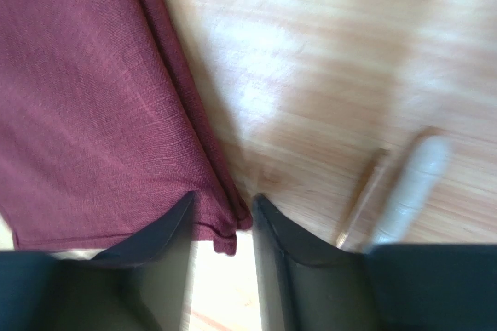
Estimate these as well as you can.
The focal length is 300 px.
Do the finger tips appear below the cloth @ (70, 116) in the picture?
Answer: Yes.
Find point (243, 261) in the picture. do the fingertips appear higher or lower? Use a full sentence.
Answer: The fingertips are higher in the picture.
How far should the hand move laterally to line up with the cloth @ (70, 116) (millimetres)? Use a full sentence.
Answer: The horizontal offset in the image from the tool tip to the cloth @ (70, 116) is 96mm to the left.
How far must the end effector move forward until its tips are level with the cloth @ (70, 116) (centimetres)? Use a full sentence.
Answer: Moving straight along its axis, the tool tip reaches the level of the cloth @ (70, 116) after 5.8cm.
